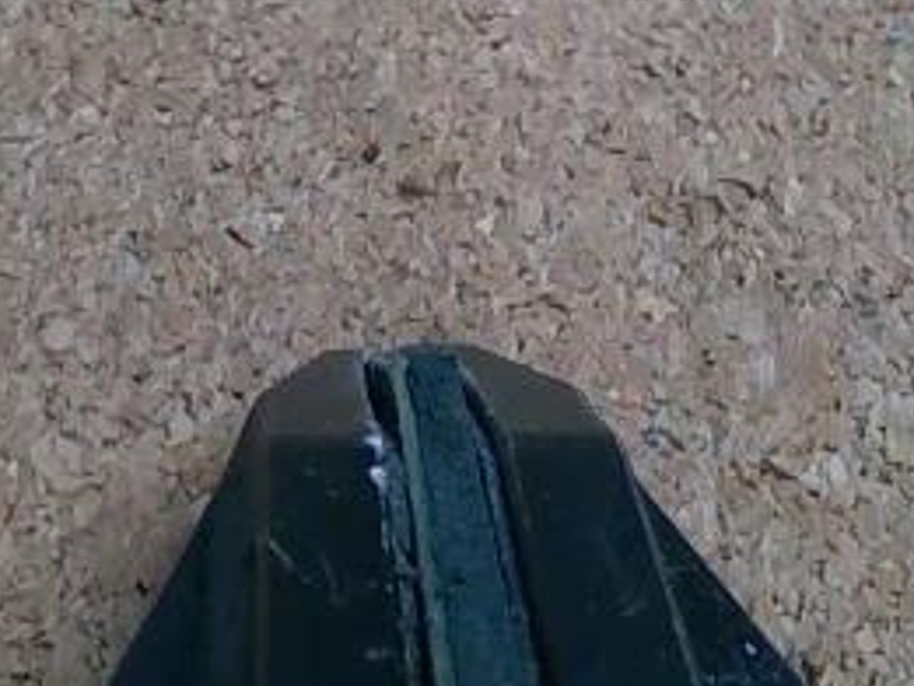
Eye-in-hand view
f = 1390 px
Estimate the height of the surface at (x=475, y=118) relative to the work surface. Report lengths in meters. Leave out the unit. 0.000
